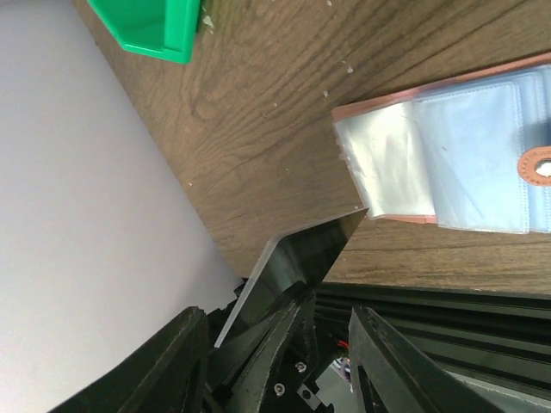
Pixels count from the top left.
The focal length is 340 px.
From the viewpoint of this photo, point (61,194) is sixty-two centimetres away.
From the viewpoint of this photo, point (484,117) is nineteen centimetres away.
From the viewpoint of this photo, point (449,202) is twenty-three centimetres away.
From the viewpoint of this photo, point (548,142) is seventeen centimetres away.
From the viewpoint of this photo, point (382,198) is twenty-seven centimetres away.
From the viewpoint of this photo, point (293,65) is twenty-nine centimetres away.
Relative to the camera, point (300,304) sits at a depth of sixteen centimetres.
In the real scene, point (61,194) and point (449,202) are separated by sixty-five centimetres, point to point.
